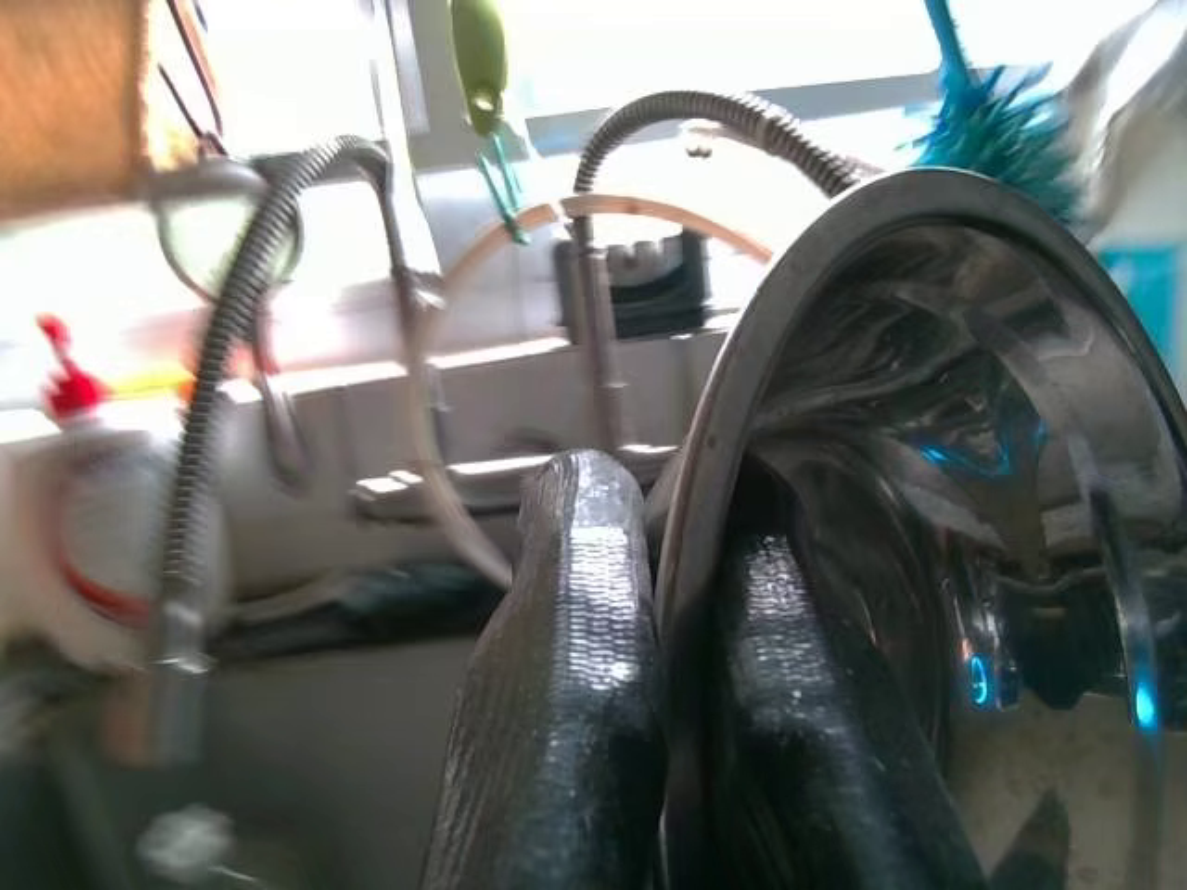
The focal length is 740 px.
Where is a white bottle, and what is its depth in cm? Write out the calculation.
Pixel: (84, 490)
Edges: (63, 651), (99, 382)
Apparent size = sqrt((99 - 63)^2 + (651 - 382)^2) = 271 px
Physical size ≈ 14.4 cm
Distance = focal length * physical size / apparent size = 740 * 14.4 / 271 = 39.3 cm
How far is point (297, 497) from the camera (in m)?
0.443
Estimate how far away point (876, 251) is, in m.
0.106
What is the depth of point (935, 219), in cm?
10.4
